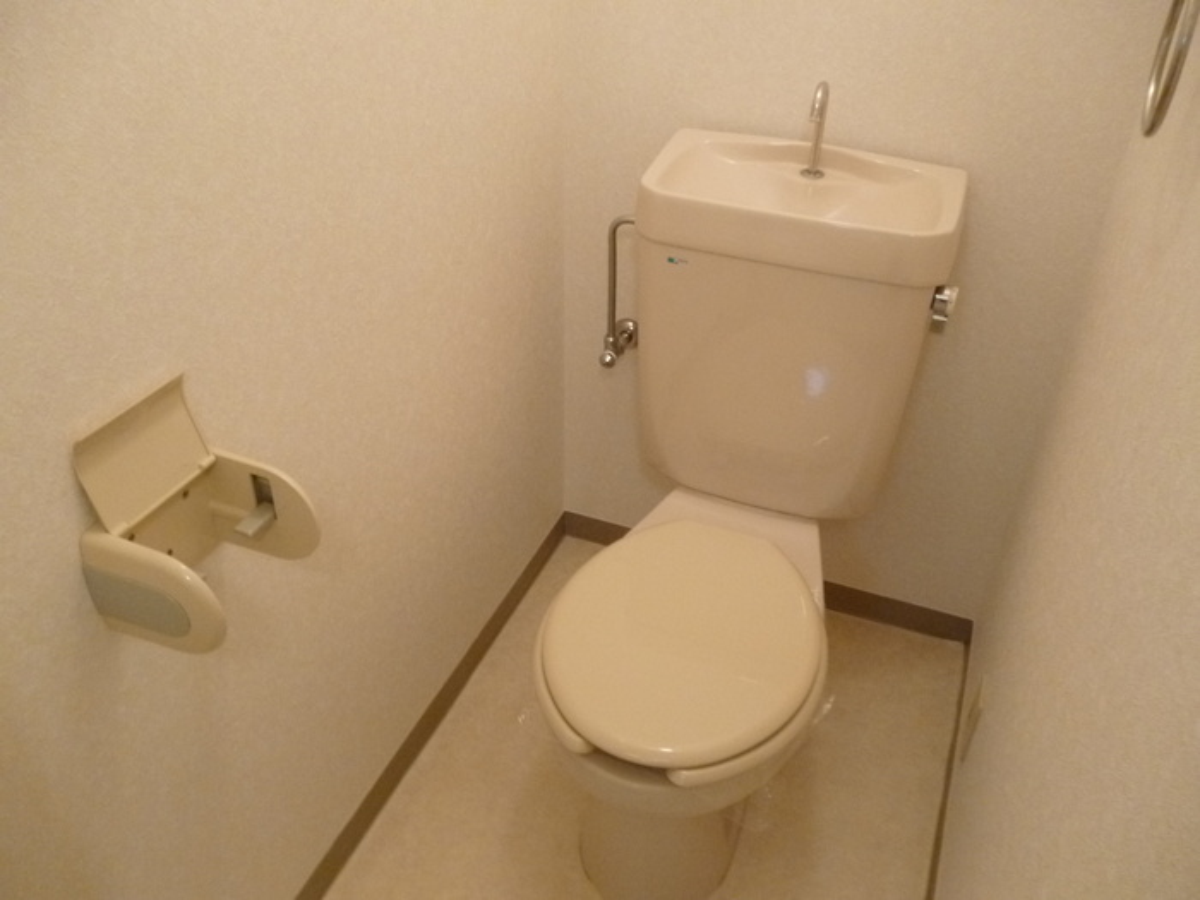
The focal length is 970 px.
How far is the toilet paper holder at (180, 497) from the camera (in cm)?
87.8
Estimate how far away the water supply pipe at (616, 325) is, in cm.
159.4
